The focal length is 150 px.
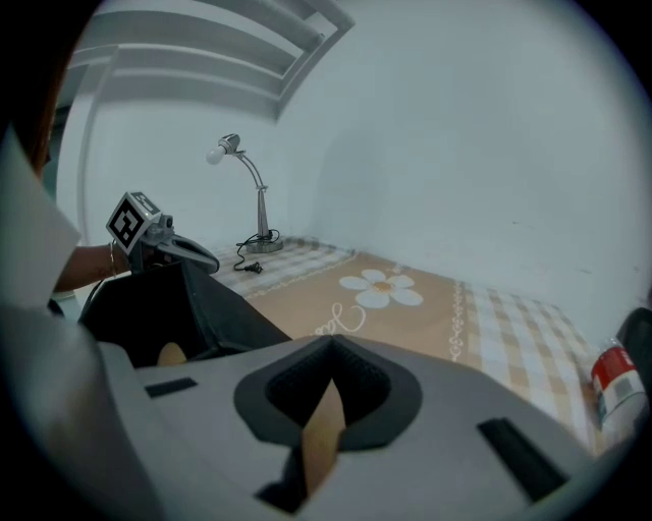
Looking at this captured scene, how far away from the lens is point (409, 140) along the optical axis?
354 millimetres

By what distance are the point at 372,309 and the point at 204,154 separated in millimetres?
898

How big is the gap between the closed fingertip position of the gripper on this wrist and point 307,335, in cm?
9.5

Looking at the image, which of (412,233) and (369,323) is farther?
(412,233)

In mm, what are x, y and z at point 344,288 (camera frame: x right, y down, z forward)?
(30, 60, 312)

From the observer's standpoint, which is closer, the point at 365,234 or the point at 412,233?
the point at 412,233

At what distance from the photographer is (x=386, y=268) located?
1.409 ft

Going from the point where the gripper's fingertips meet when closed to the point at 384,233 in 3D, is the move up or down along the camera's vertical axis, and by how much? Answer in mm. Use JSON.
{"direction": "up", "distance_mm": 137}

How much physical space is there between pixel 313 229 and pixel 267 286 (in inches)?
16.39

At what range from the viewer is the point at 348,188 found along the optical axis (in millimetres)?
518

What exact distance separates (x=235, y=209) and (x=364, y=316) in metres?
0.783

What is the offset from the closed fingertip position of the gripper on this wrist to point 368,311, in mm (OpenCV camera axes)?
(68, 32, 131)

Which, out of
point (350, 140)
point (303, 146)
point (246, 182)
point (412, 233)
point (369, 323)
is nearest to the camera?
point (369, 323)

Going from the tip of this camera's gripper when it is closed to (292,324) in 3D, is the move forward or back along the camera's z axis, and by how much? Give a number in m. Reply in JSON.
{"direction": "forward", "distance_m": 0.100}

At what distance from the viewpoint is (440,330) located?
7.34 inches

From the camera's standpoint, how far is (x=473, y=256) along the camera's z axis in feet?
1.055

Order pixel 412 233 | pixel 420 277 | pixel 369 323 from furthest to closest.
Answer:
1. pixel 412 233
2. pixel 420 277
3. pixel 369 323

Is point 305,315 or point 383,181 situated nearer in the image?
point 305,315

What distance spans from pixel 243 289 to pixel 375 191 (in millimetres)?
462

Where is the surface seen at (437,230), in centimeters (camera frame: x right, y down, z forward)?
(29.6, -8.0, 37.1)

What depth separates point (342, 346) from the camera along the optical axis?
90mm

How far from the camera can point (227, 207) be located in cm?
65.4

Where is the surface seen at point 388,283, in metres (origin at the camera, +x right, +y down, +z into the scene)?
(0.133, 0.055, 0.337)

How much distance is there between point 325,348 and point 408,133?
550 millimetres

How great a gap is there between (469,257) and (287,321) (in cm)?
45.9

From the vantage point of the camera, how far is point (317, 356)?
3.29 inches

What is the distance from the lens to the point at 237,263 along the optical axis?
1.449ft
